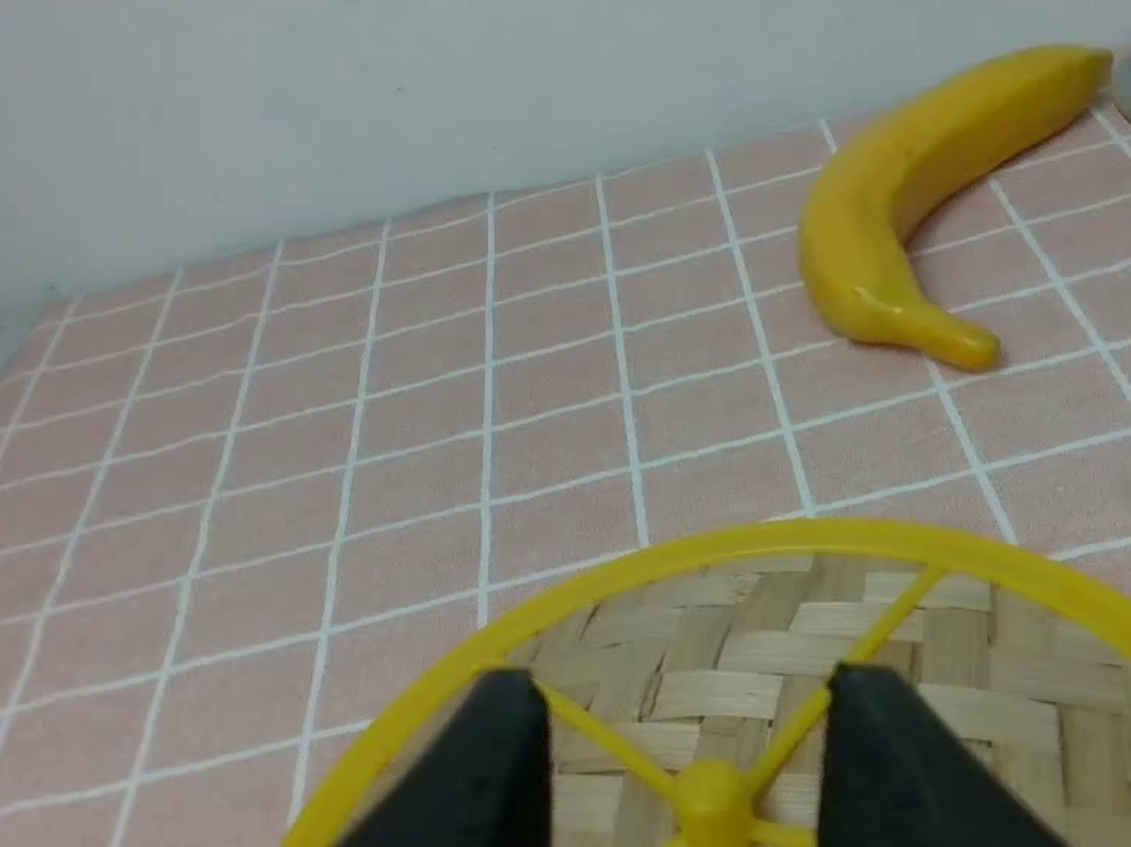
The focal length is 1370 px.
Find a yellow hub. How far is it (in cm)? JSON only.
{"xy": [713, 794], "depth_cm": 25.6}
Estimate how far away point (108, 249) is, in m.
0.544
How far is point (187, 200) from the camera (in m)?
0.535
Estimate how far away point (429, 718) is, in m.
0.314
